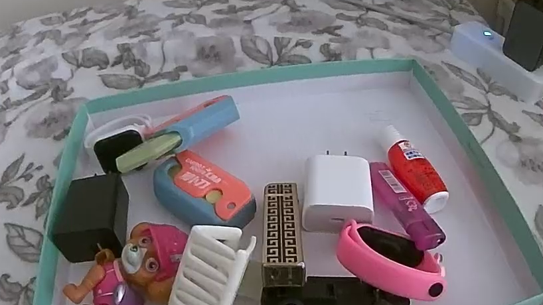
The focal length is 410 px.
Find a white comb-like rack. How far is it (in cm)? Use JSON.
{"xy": [208, 280], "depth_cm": 18.9}
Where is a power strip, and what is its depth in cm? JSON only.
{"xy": [503, 58], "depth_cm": 33.1}
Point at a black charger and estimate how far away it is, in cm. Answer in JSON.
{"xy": [90, 219], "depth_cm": 23.6}
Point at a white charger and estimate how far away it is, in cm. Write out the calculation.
Pixel: (338, 193)
Opposite edges: (303, 193), (372, 193)
Size in the image = 372 − 303 = 69 px
Real size ≈ 4.2 cm
Depth = focal length × real size ÷ size in the image = 410 × 4.2 ÷ 69 = 25.0 cm
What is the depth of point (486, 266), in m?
0.226
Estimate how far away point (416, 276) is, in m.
0.188
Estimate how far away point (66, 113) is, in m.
0.361
